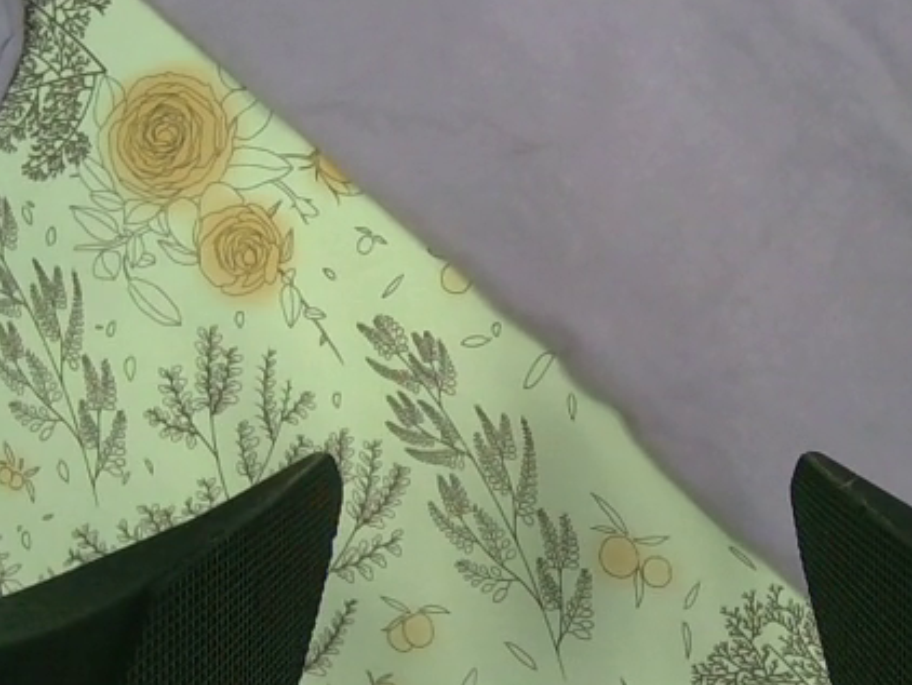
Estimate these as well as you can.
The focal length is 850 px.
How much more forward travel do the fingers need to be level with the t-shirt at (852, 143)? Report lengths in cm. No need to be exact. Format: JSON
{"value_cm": 11}
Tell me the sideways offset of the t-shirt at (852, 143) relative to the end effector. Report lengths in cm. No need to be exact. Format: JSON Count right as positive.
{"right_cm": 8}
